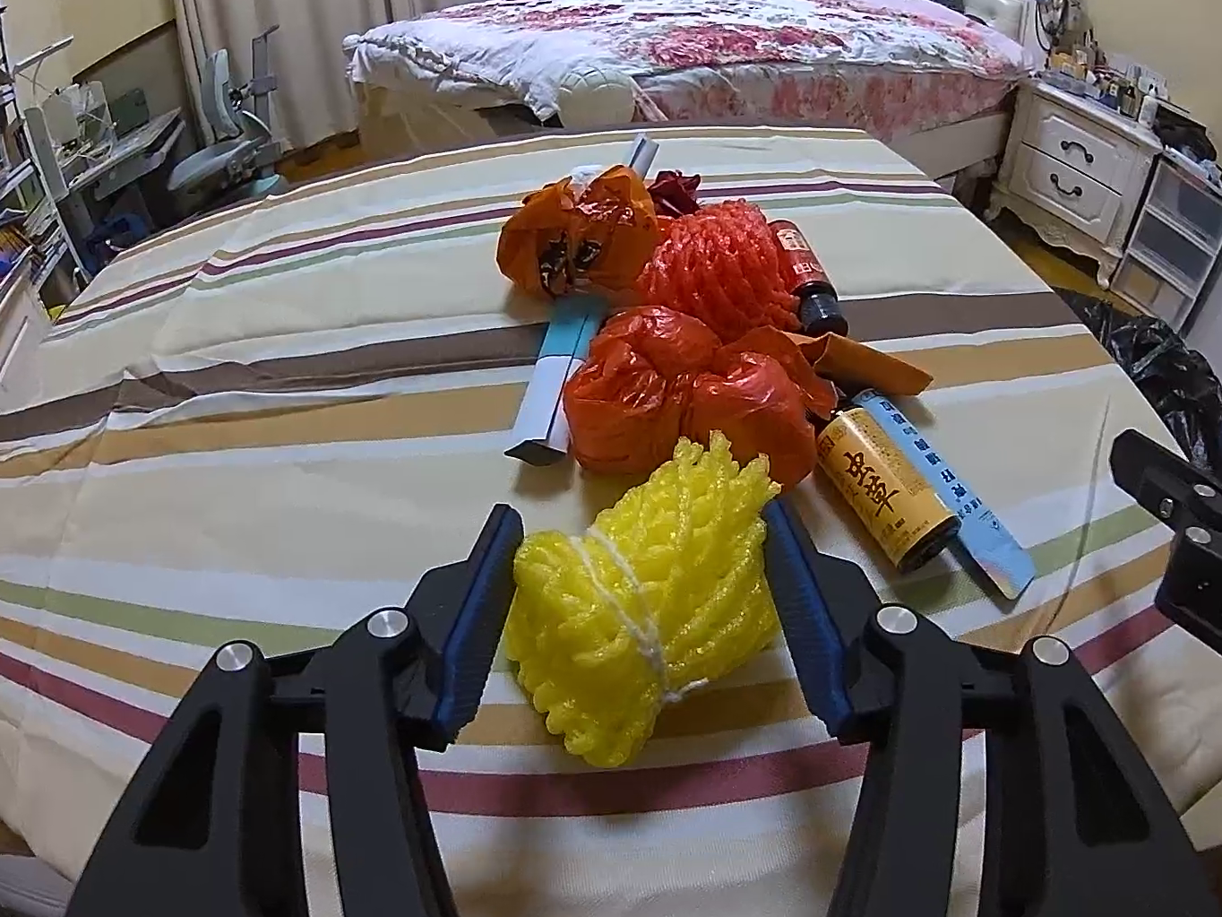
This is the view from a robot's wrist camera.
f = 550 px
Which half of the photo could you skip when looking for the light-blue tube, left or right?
Left
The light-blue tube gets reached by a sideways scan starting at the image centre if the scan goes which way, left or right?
Right
